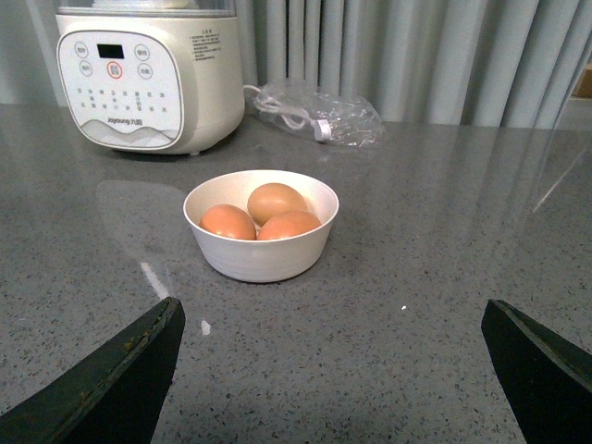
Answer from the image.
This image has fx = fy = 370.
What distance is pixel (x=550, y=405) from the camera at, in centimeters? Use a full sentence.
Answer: The estimated depth of pixel (x=550, y=405) from the camera is 7.7 cm.
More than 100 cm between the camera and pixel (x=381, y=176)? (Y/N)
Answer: N
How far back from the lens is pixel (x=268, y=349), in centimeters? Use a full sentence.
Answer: Relative to the camera, pixel (x=268, y=349) sits at a depth of 22.2 cm.
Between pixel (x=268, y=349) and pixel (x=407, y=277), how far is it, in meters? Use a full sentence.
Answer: The vector from pixel (x=407, y=277) to pixel (x=268, y=349) has a length of 0.124 m.
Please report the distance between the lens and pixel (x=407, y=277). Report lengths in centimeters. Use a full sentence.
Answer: The distance between the lens and pixel (x=407, y=277) is 28.3 cm.
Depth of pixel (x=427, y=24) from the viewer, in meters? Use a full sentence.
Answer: Measured from the camera, pixel (x=427, y=24) is 0.618 m away.
